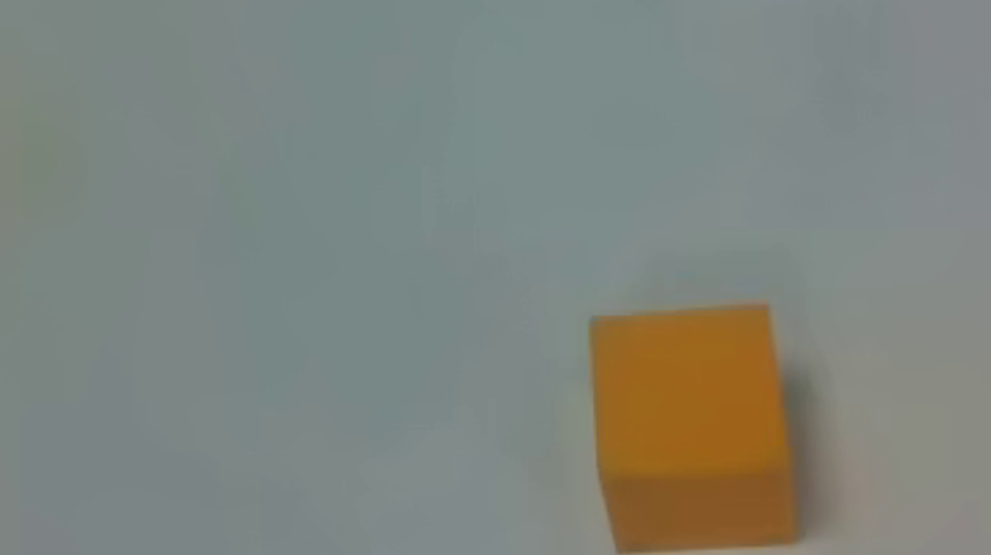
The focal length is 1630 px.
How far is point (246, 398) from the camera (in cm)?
42.2
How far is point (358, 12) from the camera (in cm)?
49.8
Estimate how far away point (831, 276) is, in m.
0.405
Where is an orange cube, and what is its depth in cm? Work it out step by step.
Position in the image: (687, 425)
Endpoints: (683, 310), (703, 548)
Span in pixels = √((703 - 683)² + (548 - 310)²) = 239 px
Actual span ≈ 5.3 cm
Distance from the camera = focal length · actual span / span in pixels = 1630 · 5.3 / 239 = 36.1 cm
